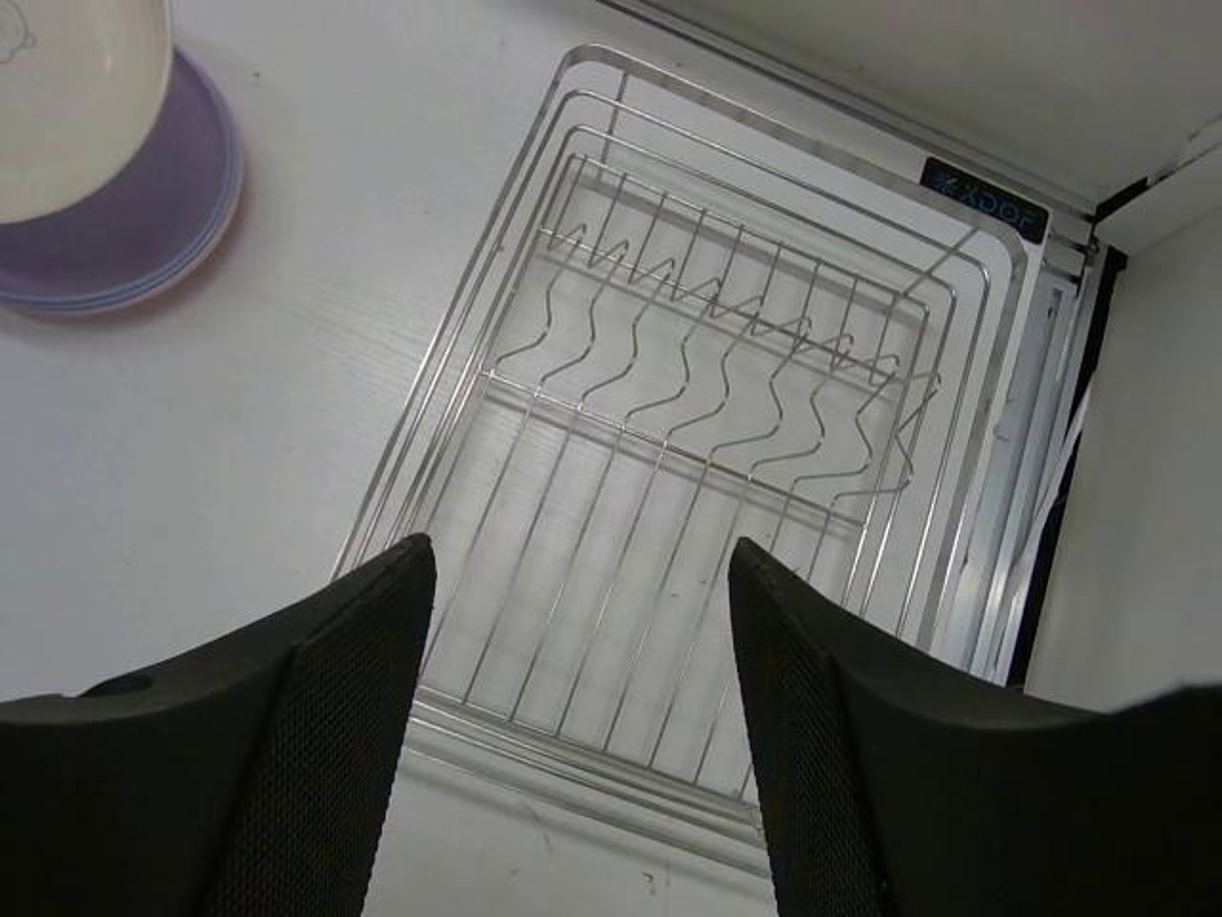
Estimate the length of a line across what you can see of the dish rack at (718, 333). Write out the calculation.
Actual span ≈ 50.8 cm
Edges: (541, 798), (833, 148)
Span in the image = √((833 - 541)² + (798 - 148)²) = 713 px
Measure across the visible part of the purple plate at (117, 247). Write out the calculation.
Actual span ≈ 16.7 cm
Edges: (35, 307), (228, 116)
Span in the image = √((228 - 35)² + (307 - 116)²) = 272 px
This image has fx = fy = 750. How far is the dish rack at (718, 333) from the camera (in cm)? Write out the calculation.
Depth = focal length × actual span / span in the image = 750 × 50.8 / 713 = 53.4 cm
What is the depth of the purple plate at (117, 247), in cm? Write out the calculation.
Depth = focal length × actual span / span in the image = 750 × 16.7 / 272 = 46.0 cm
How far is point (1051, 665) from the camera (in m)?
0.551
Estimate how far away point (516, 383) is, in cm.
50.3
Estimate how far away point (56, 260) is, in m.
0.461
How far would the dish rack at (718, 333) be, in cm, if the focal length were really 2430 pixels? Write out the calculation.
Depth = focal length × actual span / span in the image = 2430 × 50.8 / 713 = 173.1 cm
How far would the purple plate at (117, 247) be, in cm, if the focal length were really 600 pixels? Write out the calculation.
Depth = focal length × actual span / span in the image = 600 × 16.7 / 272 = 36.8 cm
